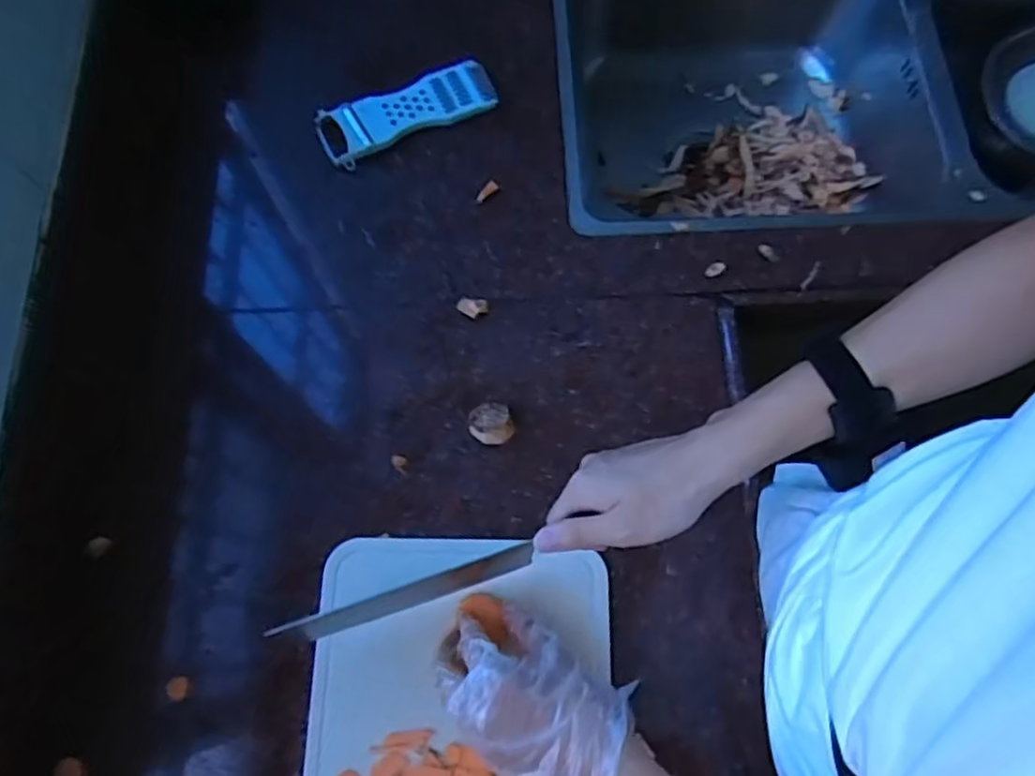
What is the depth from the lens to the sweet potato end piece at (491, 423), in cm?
57.2
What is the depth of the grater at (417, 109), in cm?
65.4
